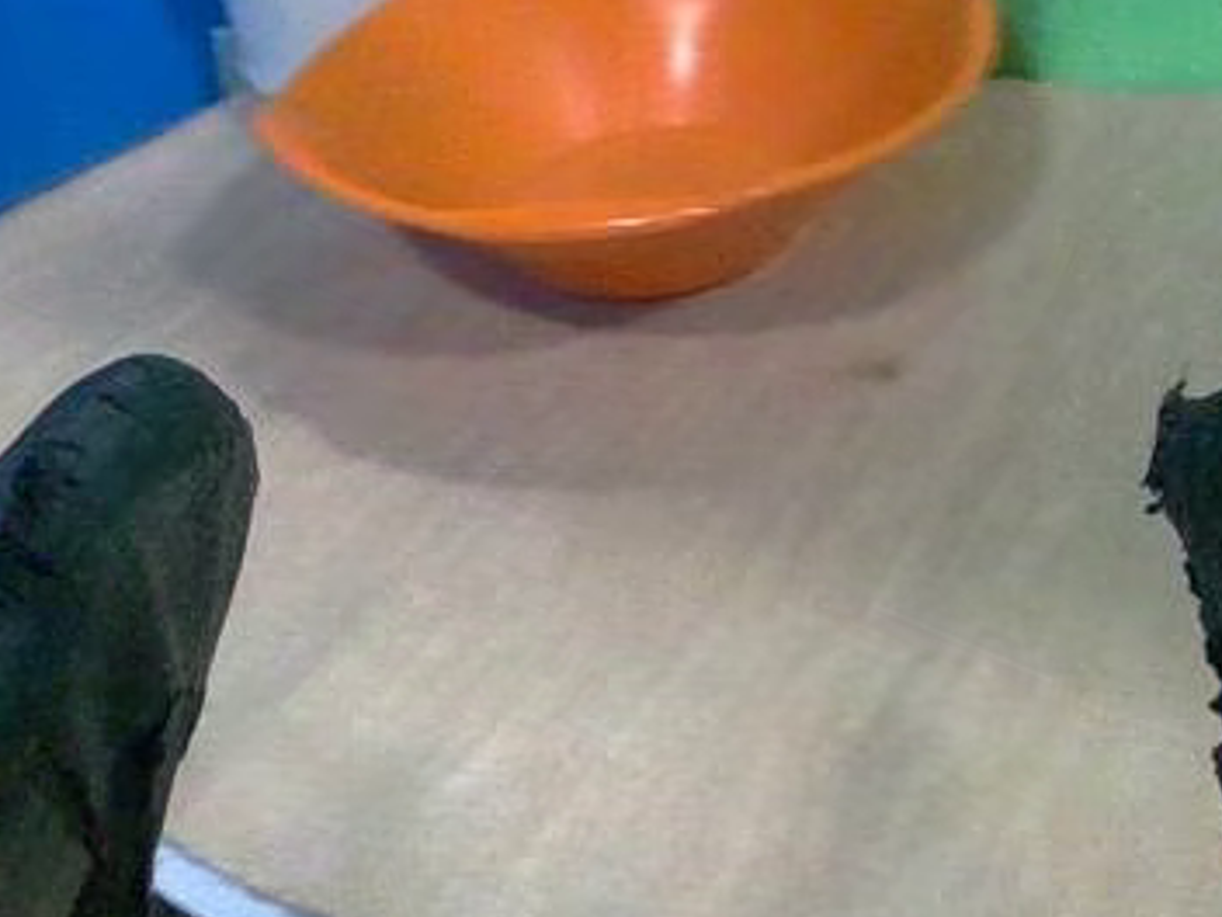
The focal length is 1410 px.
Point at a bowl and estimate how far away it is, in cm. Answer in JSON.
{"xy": [619, 105], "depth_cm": 44.4}
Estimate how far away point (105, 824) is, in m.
0.074
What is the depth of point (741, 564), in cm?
29.0
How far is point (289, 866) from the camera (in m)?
0.246
